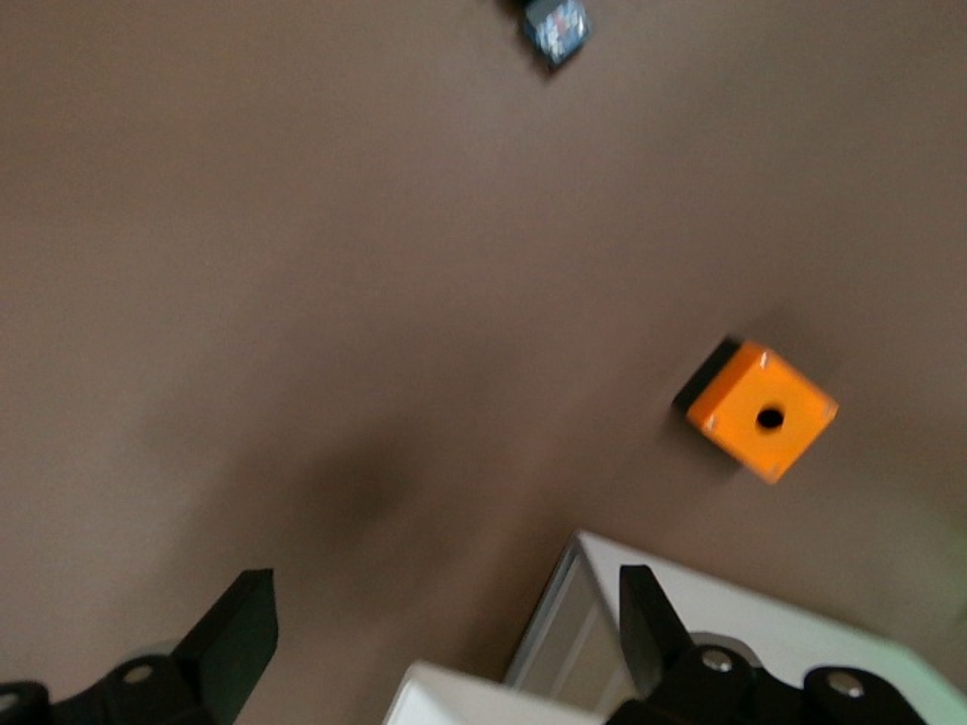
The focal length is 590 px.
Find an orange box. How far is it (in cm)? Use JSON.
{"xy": [747, 399], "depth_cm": 42.9}
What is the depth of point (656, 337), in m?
0.478
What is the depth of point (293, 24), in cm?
40.8
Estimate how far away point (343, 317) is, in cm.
46.3
